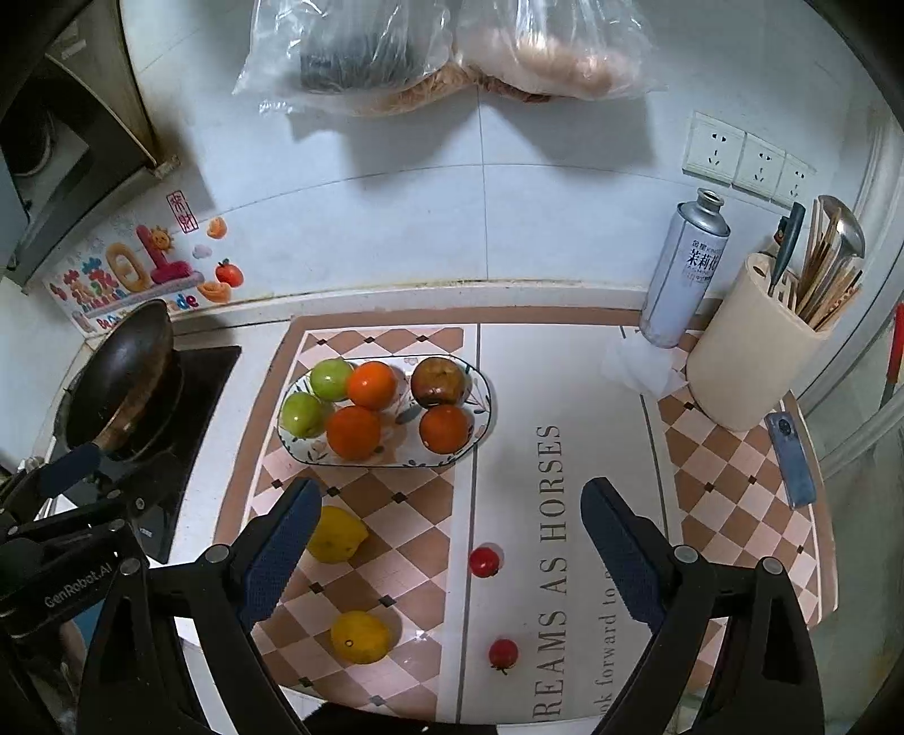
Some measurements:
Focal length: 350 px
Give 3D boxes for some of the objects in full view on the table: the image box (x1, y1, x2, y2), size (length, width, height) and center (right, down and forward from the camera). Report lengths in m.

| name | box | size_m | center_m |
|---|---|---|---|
| yellow lemon | [331, 611, 392, 664] | [0.052, 0.052, 0.058] | [-0.082, 0.255, 0.251] |
| red cherry tomato | [488, 638, 519, 674] | [0.032, 0.027, 0.025] | [0.049, 0.271, 0.245] |

